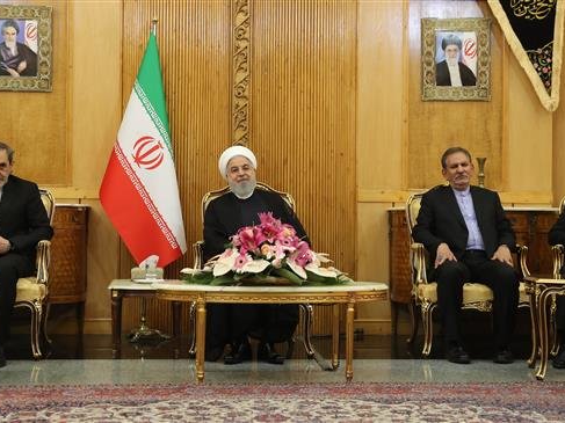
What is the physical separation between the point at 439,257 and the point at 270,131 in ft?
5.97

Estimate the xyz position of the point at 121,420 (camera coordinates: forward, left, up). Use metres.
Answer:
(3.60, 0.65, -0.85)

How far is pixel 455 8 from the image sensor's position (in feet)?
23.0

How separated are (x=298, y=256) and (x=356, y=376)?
768 mm

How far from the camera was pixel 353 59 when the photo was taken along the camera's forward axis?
689 cm

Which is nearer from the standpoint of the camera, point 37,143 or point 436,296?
point 436,296

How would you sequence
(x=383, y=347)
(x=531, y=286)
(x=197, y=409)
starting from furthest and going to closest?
(x=383, y=347), (x=531, y=286), (x=197, y=409)

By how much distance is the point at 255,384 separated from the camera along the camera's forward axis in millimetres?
4576

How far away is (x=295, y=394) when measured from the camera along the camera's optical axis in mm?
4271

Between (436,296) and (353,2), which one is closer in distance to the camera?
(436,296)

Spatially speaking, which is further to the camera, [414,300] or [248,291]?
[414,300]

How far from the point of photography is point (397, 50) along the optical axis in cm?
695

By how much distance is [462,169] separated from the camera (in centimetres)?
596

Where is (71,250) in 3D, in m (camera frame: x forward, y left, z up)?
(6.33, 1.51, -0.28)

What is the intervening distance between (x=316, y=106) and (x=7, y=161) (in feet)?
7.87

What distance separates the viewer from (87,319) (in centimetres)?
672

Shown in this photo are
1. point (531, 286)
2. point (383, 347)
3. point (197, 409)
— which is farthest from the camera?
point (383, 347)

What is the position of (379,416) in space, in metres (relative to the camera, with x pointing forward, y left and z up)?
(3.75, -0.41, -0.86)

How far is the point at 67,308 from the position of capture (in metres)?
6.74

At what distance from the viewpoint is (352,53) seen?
6.88 m

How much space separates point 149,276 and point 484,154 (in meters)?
2.89

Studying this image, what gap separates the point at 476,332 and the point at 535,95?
74.1 inches

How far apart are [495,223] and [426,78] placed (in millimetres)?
1487
